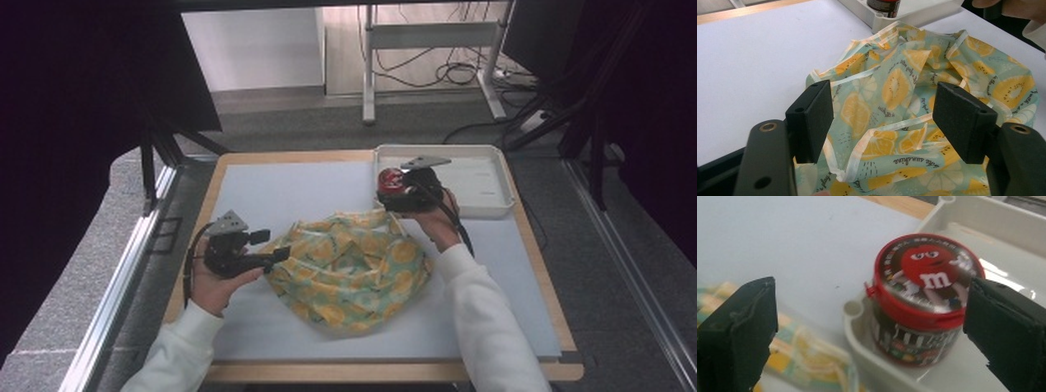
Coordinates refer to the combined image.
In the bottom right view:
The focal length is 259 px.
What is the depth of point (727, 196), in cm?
34.3
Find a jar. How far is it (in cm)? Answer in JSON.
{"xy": [920, 296], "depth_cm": 13.9}
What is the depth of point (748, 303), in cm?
7.6
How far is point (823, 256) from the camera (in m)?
0.27
